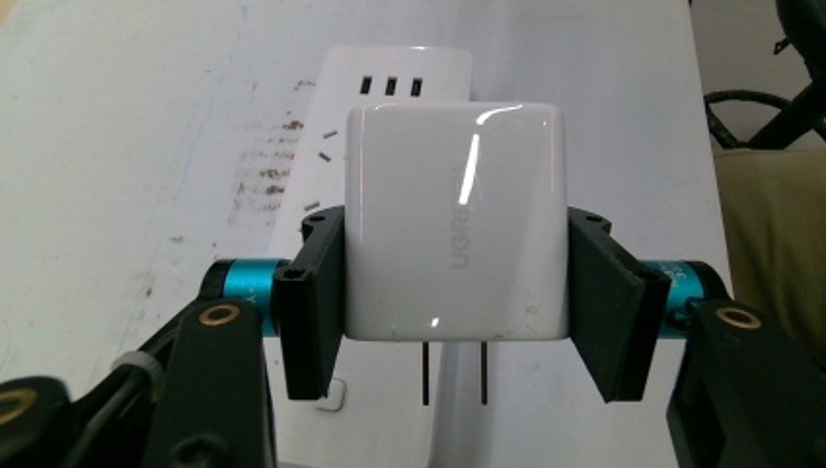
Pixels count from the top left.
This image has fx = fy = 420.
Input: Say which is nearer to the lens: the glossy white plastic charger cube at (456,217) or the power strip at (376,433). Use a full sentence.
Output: In the comparison between the glossy white plastic charger cube at (456,217) and the power strip at (376,433), the closer to the camera is the glossy white plastic charger cube.
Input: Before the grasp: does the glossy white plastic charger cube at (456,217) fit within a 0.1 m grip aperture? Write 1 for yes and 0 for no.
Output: 1
